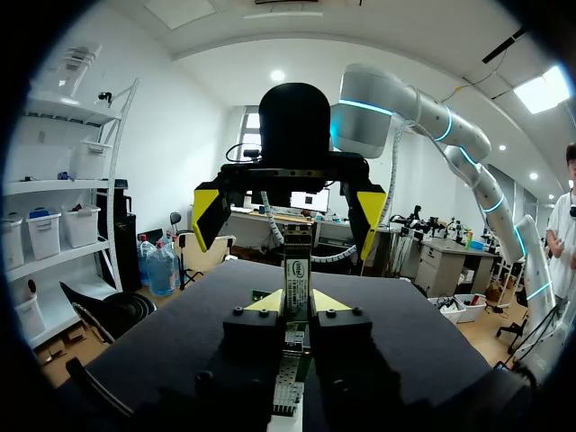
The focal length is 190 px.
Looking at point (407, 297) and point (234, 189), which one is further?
point (407, 297)

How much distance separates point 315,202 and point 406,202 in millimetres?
1499

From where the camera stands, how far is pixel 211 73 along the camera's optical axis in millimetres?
1796

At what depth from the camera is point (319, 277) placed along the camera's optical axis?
23.91 inches

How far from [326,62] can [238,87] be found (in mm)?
1442

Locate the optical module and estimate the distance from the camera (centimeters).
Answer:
(296, 278), 10.1 centimeters

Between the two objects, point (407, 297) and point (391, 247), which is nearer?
point (407, 297)

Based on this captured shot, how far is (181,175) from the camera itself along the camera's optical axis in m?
2.239

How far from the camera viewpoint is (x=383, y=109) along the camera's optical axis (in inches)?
9.34

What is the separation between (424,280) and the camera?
63.87 inches

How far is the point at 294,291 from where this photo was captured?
10.0cm

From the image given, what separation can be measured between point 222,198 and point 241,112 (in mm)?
3694

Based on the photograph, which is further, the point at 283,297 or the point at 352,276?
the point at 352,276

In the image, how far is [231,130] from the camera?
310.9 centimetres

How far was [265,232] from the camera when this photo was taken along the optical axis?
3079 mm

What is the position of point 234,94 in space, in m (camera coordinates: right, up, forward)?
(-1.017, 2.053, 2.467)

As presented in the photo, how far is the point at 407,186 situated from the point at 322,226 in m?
1.554

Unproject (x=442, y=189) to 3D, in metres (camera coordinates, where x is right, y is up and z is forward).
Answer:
(2.496, 0.526, 2.518)
